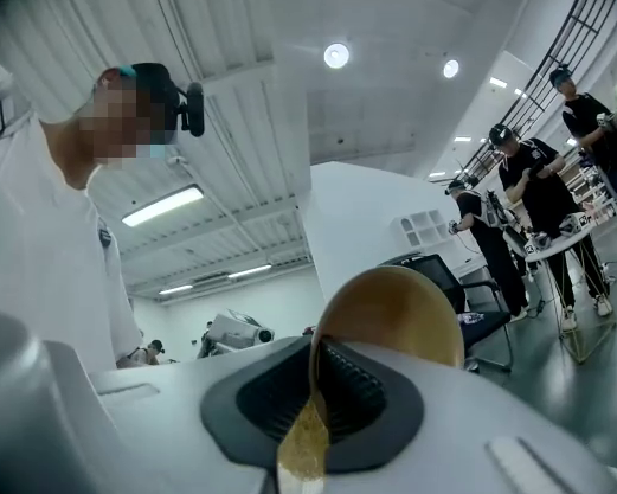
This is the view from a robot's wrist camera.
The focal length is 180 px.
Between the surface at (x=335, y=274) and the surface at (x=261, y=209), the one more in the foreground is the surface at (x=335, y=274).
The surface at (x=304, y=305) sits 5.28 m from the camera.
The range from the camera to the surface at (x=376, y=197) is 3.26 m.
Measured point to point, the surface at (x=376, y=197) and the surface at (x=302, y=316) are 3.90 m apart.
